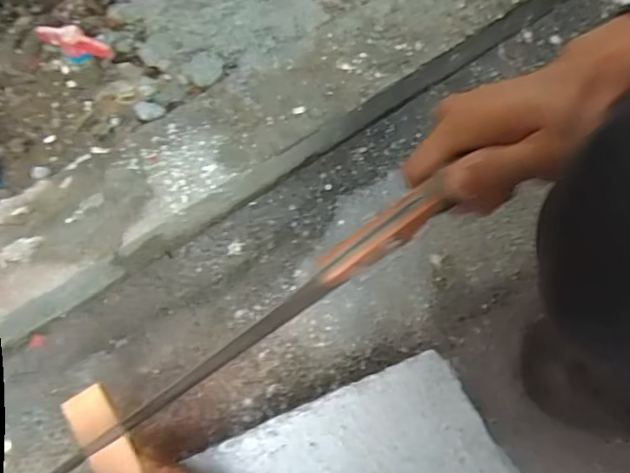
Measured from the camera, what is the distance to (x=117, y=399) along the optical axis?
0.46 meters

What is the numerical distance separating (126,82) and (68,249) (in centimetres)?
17.1

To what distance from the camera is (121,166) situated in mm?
478

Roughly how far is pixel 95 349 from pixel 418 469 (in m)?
0.29

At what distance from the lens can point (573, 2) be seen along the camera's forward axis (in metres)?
0.65

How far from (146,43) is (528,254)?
418 mm

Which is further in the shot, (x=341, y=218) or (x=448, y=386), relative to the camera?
(x=341, y=218)

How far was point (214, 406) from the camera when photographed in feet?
1.53

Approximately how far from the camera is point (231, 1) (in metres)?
0.56

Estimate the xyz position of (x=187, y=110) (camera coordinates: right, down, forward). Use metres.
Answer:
(-0.116, -0.115, 0.504)

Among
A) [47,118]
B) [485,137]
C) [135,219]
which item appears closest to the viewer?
[485,137]

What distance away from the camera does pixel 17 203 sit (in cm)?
45.9

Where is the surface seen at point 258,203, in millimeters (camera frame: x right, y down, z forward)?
(-55, -32, 533)

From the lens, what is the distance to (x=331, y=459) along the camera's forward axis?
36.7 cm

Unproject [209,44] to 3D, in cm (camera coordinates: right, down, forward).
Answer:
(-10.3, -18.6, 53.7)

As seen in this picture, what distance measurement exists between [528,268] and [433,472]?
0.24 m

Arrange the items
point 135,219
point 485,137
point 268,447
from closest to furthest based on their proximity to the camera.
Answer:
point 485,137, point 268,447, point 135,219

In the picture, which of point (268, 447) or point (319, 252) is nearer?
point (268, 447)

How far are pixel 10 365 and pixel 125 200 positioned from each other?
0.17 metres

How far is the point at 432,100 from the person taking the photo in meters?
0.59

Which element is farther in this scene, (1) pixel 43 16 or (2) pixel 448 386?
(1) pixel 43 16

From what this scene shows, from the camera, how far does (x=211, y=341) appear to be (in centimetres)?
48.6

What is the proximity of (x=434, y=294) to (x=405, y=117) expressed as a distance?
0.621 feet
